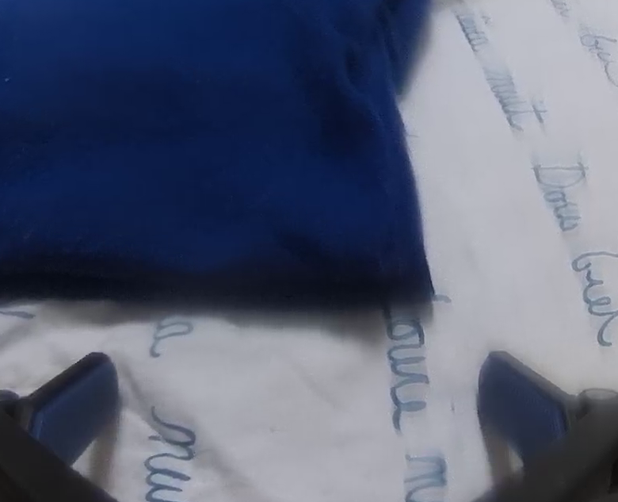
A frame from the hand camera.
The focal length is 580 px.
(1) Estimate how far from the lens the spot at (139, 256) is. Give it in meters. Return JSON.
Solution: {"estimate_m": 0.17}
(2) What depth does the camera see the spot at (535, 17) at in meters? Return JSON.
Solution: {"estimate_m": 0.29}
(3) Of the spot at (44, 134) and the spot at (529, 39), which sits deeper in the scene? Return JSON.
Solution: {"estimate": "spot at (529, 39)"}
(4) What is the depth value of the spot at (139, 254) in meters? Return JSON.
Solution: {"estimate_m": 0.17}
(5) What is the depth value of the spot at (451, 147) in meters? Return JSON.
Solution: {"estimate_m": 0.22}
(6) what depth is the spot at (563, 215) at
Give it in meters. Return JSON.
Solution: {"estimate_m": 0.20}
